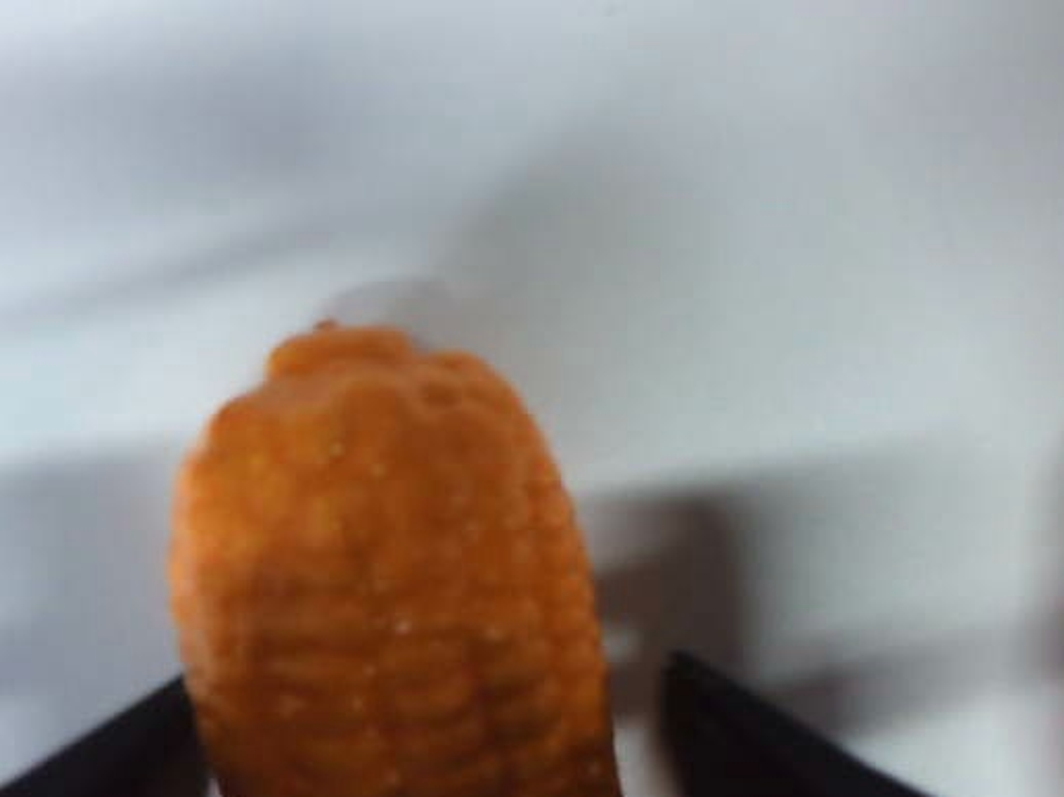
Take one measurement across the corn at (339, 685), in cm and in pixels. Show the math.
Real span ≈ 4.6 cm
Edge pixels: (198, 710), (602, 639)
Span in the image = √((602 - 198)² + (710 - 639)²) = 410 px
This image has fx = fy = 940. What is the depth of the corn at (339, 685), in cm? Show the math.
Distance from the camera = focal length × real span / span in the image = 940 × 4.6 / 410 = 10.5 cm
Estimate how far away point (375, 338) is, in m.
0.119
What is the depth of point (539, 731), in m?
0.101
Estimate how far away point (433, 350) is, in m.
0.145
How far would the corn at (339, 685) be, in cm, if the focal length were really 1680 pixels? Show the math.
Distance from the camera = focal length × real span / span in the image = 1680 × 4.6 / 410 = 18.8 cm
